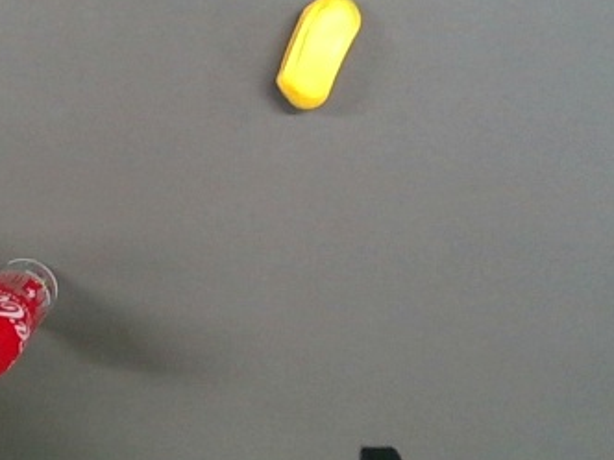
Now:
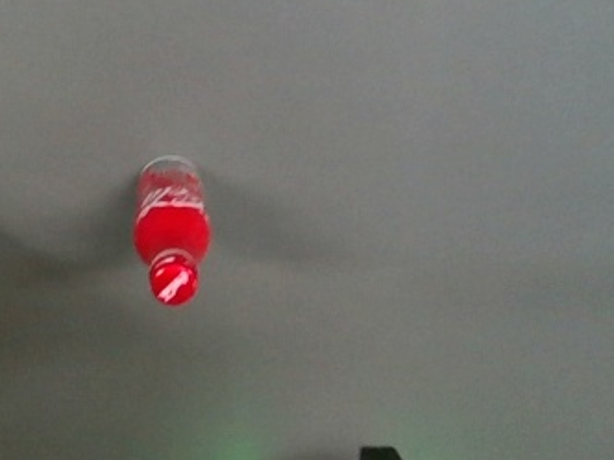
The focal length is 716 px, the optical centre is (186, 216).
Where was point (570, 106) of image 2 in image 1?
[433, 243]
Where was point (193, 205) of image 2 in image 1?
[5, 314]
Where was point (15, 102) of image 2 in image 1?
out of view
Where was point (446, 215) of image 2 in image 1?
[306, 341]
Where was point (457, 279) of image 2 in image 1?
[319, 408]
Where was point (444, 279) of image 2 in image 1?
[306, 407]
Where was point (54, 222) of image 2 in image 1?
out of view
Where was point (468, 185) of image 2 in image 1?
[328, 314]
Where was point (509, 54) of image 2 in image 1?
[367, 187]
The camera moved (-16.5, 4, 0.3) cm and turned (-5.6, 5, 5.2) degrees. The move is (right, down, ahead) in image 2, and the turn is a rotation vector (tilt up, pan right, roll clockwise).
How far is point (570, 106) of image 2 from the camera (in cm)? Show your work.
Same point in image 1: (433, 243)
Lens distortion: small
Corrected for the turn = (433, 243) rotated by (5.6, -5, -5.2) degrees = (364, 154)
Shift in x = 364 - 570 = -206 px
Pixels from centre = 364 - 186 = 178 px
Depth = (focal length * move right - pixels from centre * move ahead) / shift = (716 * (-16.5) - 178 * 0.3) / (-206) = (-11814 - 53.4) / (-206) = -11867.4 / (-206) = 57.6 cm
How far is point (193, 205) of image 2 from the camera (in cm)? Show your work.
Same point in image 1: (5, 314)
Lens distortion: small
Corrected for the turn = (5, 314) rotated by (5.6, -5, -5.2) degrees = (-54, 264)
Shift in x = -54 - 193 = -247 px
Pixels from centre = -54 - 186 = -240 px
Depth = (focal length * move right - pixels from centre * move ahead) / shift = (716 * (-16.5) - (-240) * 0.3) / (-247) = (-11814 - (-72)) / (-247) = -11742 / (-247) = 47.5 cm
